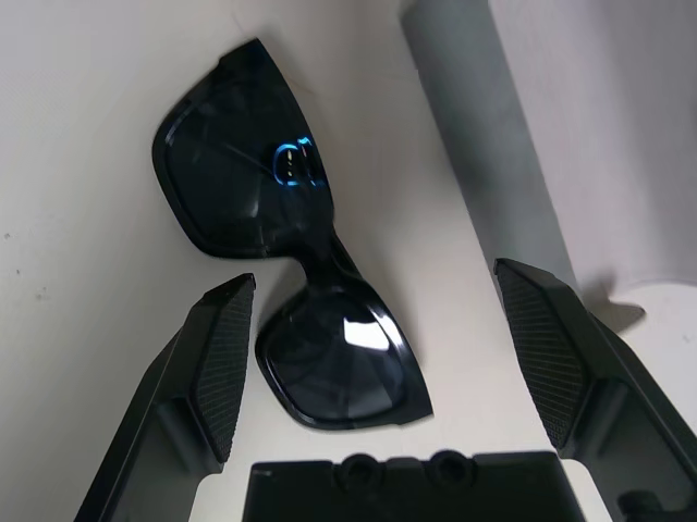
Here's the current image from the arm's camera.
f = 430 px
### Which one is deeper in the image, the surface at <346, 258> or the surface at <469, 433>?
surface at <469, 433>

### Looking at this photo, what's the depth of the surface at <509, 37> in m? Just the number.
0.162

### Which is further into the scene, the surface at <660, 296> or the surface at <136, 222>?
surface at <660, 296>

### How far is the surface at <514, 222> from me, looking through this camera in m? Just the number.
0.166

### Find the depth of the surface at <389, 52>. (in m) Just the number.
0.170

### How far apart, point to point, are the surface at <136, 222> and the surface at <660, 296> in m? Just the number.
0.248

